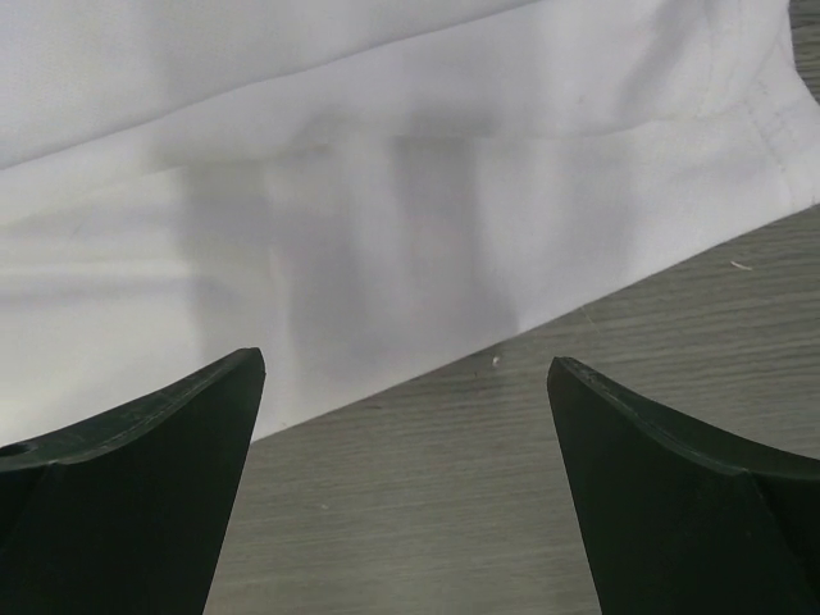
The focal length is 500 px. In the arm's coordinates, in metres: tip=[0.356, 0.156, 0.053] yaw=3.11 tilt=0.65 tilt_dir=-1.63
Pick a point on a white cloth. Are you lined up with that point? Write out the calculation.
White cloth: pixel (360, 188)
Where the gripper would land if lowered vertically: (402, 335)
Error right in the picture ≈ -0.015 m
Error up in the picture ≈ 0.052 m
Picture right, in the arm's axes = (cos(yaw), sin(yaw)) = (cos(3.11), sin(3.11)) = (-1.000, 0.032)
Picture up, in the arm's axes = (-sin(yaw), cos(yaw)) = (-0.032, -1.000)
Move = error right × picture right + error up × picture up = -0.015 × (-1.000, 0.032) + 0.052 × (-0.032, -1.000) = (0.013, -0.052) m
Target = tip + move = (0.356, 0.156) + (0.013, -0.052) = (0.369, 0.104) m
Length of the move = √(0.013² + (-0.052)²) = 0.054 m
Lined up (within 0.02 m)? 0.054 ≥ 0.02, so no
